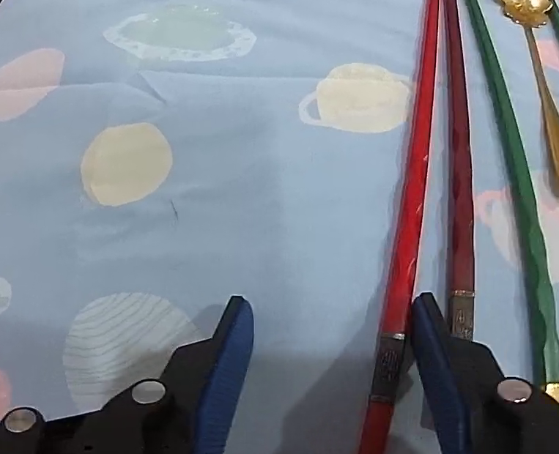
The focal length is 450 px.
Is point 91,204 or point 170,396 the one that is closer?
point 170,396

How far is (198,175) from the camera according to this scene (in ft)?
0.49

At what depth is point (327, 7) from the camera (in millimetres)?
180

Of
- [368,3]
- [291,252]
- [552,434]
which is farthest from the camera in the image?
[368,3]

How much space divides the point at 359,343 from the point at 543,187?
84 mm

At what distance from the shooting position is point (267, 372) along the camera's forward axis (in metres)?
0.12

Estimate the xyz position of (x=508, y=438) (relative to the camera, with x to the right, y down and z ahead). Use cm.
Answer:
(3.9, 3.9, 6.7)

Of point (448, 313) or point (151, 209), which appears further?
point (151, 209)

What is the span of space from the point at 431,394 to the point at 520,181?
8.3 centimetres

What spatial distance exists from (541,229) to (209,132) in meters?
0.12

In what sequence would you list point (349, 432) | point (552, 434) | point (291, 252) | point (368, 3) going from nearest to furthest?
1. point (552, 434)
2. point (349, 432)
3. point (291, 252)
4. point (368, 3)

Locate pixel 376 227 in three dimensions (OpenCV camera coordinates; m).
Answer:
(0.030, 0.000, 0.138)

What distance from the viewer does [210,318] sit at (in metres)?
0.13

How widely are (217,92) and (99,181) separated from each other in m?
0.06

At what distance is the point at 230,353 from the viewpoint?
0.10m

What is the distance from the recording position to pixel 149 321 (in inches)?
5.20

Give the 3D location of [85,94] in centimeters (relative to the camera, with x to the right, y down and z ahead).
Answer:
(-8.3, -5.3, 17.1)

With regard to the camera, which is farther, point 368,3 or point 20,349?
point 368,3

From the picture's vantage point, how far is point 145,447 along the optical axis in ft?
0.22

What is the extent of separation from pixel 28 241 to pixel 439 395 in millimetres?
142

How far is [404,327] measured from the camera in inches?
4.81

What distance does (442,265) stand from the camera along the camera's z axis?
0.13m

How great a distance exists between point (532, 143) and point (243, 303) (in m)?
0.12
